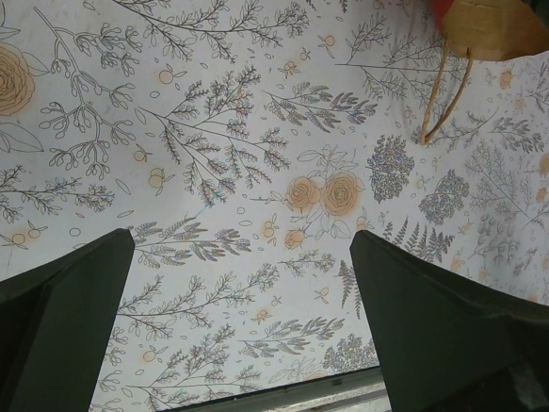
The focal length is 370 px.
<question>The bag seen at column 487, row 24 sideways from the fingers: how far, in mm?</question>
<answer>right: 231</answer>
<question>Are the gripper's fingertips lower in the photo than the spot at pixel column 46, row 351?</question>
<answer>no</answer>
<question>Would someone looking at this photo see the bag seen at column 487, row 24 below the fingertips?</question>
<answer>no</answer>
